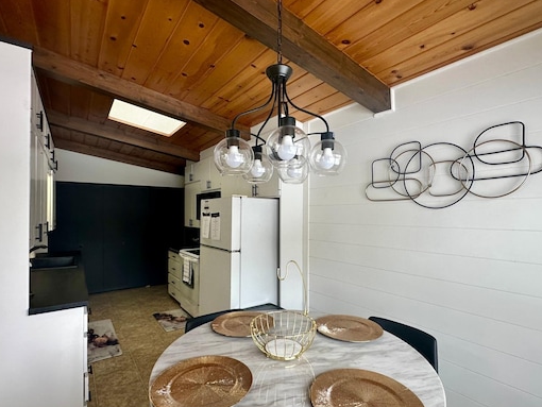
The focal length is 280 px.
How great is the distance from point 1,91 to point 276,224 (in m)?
2.38

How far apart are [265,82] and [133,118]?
2283 millimetres

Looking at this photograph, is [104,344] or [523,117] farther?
[104,344]

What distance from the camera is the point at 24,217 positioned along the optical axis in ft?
5.21

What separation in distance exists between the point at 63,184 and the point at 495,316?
19.5 feet

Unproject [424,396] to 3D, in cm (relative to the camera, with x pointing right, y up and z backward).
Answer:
(52, -66, -91)

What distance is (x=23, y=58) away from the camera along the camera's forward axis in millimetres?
1628

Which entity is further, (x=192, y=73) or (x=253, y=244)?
(x=253, y=244)

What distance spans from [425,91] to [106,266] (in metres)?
5.47

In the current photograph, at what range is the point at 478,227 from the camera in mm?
1656

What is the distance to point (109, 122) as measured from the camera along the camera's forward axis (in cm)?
389

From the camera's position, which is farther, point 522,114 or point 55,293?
point 55,293

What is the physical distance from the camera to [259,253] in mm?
3041

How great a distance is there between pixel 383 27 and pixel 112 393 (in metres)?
3.21

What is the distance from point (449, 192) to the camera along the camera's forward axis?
179cm

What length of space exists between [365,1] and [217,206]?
2342mm

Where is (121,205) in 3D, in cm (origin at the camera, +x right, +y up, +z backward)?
(-281, -6, -528)

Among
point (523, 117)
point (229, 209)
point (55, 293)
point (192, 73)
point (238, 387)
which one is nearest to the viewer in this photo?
point (238, 387)

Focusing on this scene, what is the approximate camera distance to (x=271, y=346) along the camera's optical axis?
1.25 meters

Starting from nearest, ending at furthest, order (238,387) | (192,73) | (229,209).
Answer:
1. (238,387)
2. (192,73)
3. (229,209)

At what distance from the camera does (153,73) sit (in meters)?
2.44

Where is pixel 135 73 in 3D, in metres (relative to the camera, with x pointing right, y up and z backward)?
(-1.17, 1.11, -2.48)

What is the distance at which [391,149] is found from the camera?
2149 mm
